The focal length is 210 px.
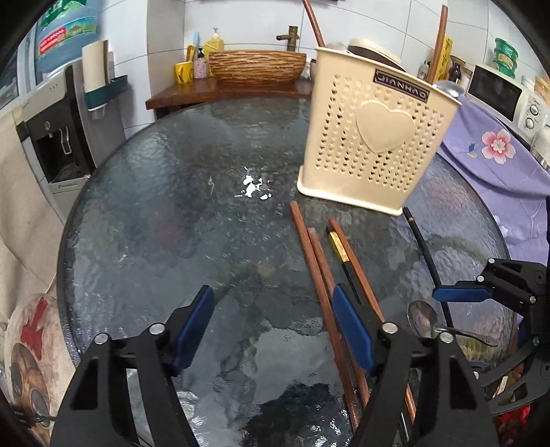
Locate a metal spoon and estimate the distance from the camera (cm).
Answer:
(422, 318), 14.2 cm

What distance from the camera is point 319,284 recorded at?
0.157m

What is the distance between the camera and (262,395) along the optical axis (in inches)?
4.12

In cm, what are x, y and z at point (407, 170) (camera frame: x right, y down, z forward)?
(13.6, -6.2, 17.8)

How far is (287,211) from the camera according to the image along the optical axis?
0.213m

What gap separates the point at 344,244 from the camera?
181 mm

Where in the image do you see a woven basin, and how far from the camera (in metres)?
[258, 67], 0.536 metres

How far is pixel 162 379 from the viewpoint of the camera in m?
0.046

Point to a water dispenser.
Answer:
(58,113)

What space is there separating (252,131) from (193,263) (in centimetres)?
26.7

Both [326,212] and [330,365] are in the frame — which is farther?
[326,212]

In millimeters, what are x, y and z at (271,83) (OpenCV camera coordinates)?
(-10, -518, 611)

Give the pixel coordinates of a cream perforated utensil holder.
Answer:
(375, 138)

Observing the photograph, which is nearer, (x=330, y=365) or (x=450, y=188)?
(x=330, y=365)

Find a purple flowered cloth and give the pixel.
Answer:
(495, 151)

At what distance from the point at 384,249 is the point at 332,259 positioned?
6.1cm

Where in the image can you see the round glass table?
(193, 193)

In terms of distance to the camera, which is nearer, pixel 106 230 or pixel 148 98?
pixel 106 230

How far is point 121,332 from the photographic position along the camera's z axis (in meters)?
0.116

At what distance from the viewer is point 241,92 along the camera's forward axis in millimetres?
569

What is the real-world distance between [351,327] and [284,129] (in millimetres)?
357

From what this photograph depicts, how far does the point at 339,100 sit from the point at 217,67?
2.220 ft

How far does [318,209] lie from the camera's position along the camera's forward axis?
0.718ft
